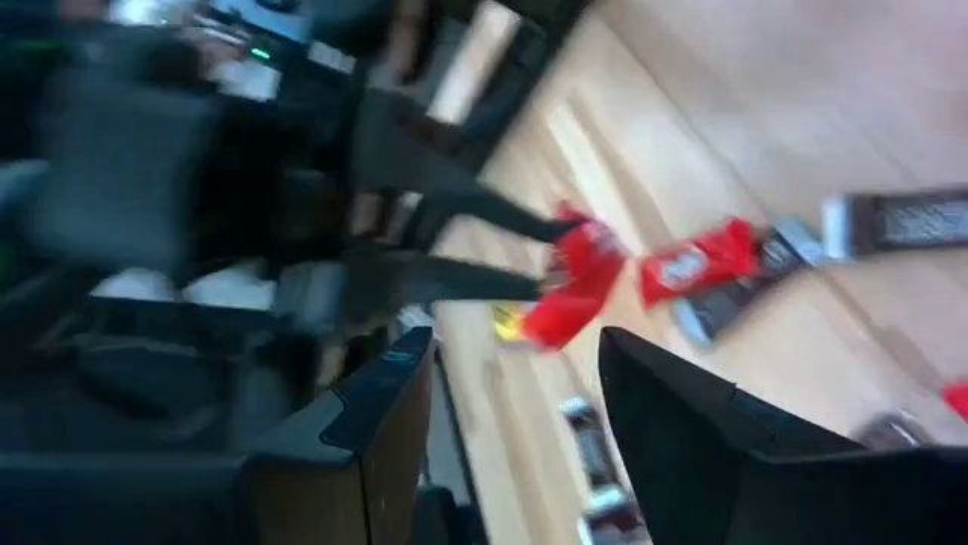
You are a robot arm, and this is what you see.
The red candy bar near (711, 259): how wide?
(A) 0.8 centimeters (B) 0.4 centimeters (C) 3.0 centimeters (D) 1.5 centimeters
C
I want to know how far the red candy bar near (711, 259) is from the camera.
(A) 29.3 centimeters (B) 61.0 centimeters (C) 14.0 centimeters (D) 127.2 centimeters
A
